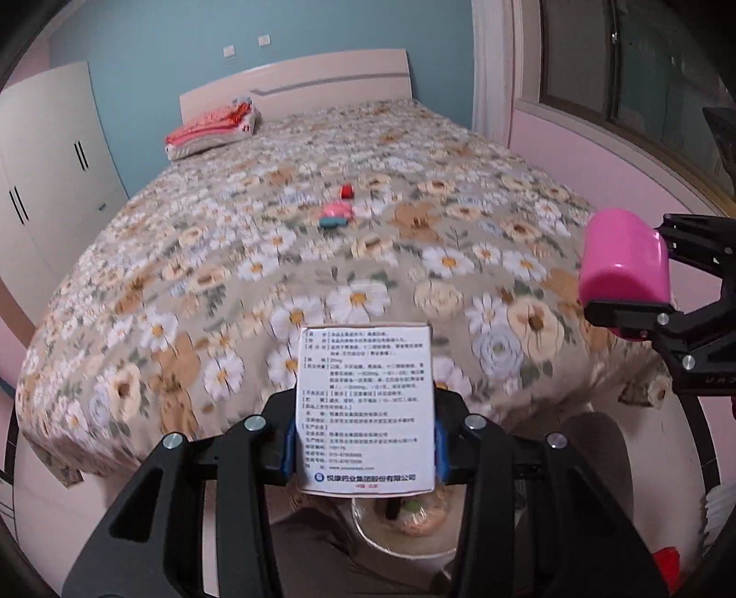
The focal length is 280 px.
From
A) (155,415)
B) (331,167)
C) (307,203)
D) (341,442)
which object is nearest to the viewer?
(341,442)

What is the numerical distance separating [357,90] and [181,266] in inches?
75.34

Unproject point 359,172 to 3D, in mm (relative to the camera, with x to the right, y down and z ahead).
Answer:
(-15, -360, 732)

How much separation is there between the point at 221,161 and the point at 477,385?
1.44 metres

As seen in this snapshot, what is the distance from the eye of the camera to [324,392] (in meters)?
0.08

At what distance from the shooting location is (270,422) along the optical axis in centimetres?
7.6

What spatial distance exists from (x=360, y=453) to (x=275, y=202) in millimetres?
685

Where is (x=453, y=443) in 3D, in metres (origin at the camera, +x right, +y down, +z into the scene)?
(0.024, 0.039, 0.068)

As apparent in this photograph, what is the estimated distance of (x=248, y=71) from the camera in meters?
1.43

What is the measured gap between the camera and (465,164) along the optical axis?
73.4cm

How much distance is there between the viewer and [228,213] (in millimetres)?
639

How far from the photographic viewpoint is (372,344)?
8.3 cm

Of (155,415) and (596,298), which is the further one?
(155,415)

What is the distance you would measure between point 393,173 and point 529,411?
0.65m

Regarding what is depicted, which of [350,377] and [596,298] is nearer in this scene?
[350,377]

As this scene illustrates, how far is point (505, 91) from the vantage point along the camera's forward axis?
1355 millimetres

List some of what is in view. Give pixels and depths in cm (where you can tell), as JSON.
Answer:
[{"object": "round bin", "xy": [405, 547]}, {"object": "pink wall", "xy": [575, 147], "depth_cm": 105.8}, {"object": "bed", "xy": [257, 258], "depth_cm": 48.9}, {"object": "wardrobe", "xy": [50, 175]}, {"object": "white medicine box", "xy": [365, 405], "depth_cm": 7.4}, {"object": "headboard", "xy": [295, 80], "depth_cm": 154.9}]

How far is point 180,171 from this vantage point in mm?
1230
